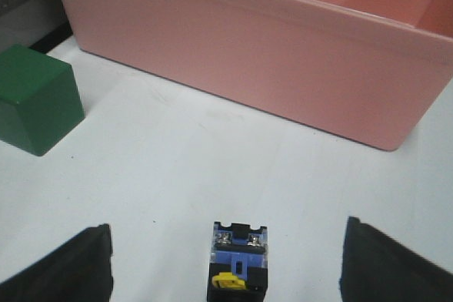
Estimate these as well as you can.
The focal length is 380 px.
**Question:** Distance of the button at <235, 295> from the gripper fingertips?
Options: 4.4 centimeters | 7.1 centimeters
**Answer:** 7.1 centimeters

